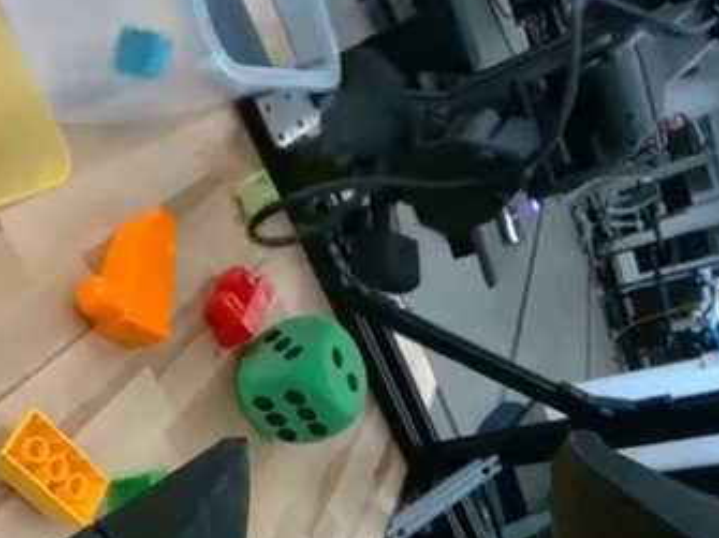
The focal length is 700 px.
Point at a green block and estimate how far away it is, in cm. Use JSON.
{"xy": [299, 374], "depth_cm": 52.5}
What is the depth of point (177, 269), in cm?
53.3
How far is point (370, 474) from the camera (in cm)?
72.9
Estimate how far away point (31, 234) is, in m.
0.419
